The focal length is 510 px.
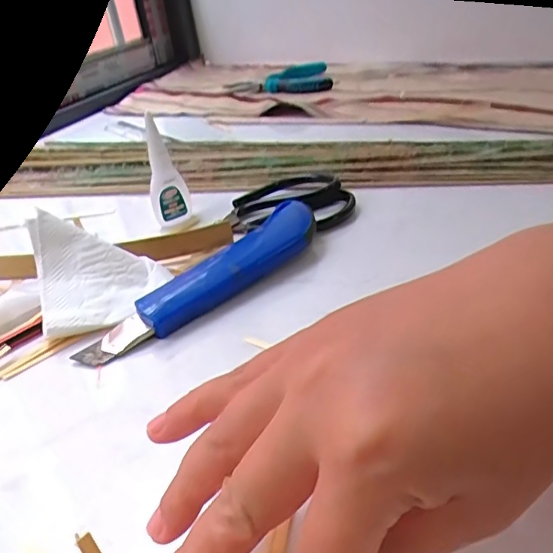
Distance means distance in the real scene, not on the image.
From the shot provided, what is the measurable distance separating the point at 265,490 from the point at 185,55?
81.5 cm

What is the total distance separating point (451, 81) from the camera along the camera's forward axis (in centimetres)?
59.2

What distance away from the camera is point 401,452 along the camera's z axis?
12.1 cm

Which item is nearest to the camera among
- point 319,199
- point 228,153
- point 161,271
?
point 161,271

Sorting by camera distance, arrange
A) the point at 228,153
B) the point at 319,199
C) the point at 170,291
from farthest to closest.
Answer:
the point at 228,153
the point at 319,199
the point at 170,291

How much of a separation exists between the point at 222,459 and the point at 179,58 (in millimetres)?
801

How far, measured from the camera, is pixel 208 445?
0.166 meters

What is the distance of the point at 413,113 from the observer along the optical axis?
553 millimetres

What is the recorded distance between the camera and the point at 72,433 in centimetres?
24.6

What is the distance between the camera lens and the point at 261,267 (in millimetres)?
319

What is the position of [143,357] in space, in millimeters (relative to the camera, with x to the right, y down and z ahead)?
(-73, 45, 283)

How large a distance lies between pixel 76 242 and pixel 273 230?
127 mm

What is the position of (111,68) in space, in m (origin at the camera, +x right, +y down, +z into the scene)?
(-0.244, -0.307, 0.757)

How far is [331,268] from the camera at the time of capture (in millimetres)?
337

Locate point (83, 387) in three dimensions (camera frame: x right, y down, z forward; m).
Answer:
(-0.102, 0.059, 0.271)

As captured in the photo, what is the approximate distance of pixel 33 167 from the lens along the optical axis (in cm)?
52.2

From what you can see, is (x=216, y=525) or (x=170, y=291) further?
(x=170, y=291)

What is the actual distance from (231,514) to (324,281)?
0.638 ft

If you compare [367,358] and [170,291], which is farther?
[170,291]

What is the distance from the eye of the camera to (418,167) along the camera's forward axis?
42.0cm

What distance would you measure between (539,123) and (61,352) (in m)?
0.461

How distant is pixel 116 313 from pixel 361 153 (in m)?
0.247

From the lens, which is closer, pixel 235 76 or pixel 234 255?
pixel 234 255
